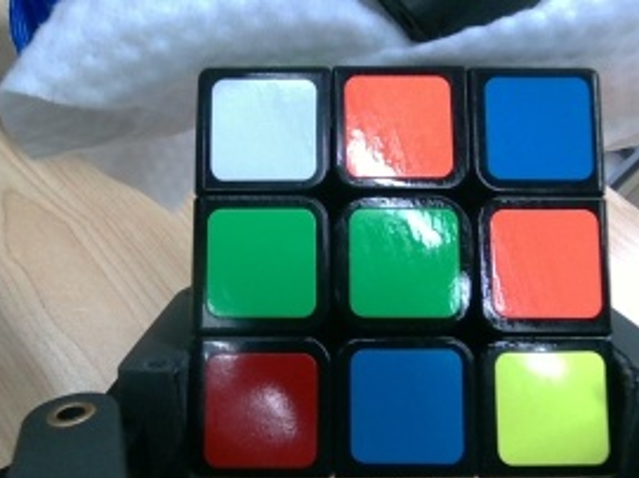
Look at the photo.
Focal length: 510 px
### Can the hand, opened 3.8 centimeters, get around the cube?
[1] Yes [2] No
1

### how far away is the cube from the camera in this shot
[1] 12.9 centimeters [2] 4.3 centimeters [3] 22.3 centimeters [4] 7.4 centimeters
4

